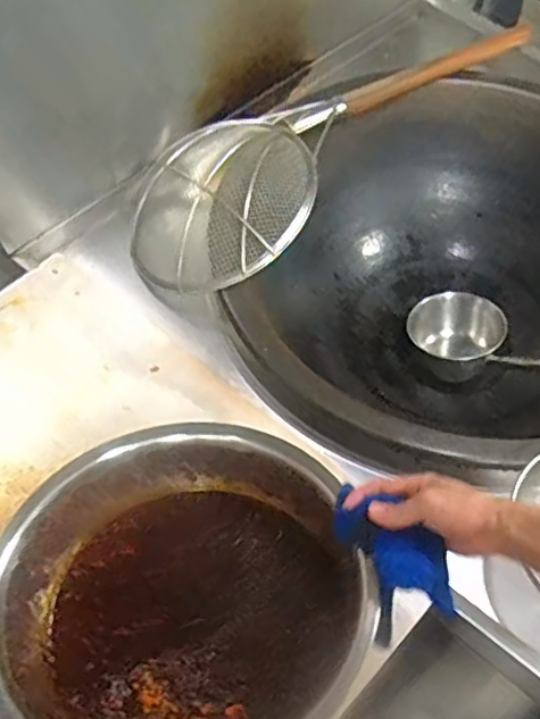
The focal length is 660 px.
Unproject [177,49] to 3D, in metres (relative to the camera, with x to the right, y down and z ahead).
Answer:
(-0.148, -0.525, 1.344)

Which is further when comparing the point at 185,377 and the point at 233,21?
the point at 233,21

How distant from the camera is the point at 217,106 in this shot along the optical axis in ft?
4.635

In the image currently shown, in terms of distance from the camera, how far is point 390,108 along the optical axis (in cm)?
141.9

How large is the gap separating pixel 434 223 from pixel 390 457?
2.435 ft

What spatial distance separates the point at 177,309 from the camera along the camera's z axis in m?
1.115

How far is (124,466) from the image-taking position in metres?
0.758

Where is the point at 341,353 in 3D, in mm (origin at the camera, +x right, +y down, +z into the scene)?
(139, -4, 1280)

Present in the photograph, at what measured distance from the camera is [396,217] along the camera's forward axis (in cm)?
145.0

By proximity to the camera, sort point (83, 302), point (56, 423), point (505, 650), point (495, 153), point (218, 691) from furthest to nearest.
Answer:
point (495, 153) > point (83, 302) > point (56, 423) > point (505, 650) > point (218, 691)

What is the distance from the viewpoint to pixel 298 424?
958mm

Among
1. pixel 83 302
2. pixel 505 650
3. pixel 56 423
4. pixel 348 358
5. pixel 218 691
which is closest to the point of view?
pixel 218 691

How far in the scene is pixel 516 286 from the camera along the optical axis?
143.1cm

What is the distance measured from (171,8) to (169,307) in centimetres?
54.0

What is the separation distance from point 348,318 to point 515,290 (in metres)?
0.395

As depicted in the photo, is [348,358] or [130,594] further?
[348,358]

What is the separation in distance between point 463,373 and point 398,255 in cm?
32.6

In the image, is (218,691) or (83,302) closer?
(218,691)

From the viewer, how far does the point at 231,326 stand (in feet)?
3.391

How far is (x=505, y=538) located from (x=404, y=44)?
4.654 ft

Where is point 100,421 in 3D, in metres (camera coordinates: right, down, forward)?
(-0.219, 0.090, 0.916)

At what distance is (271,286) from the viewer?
1.270m

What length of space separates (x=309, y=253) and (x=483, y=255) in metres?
0.398
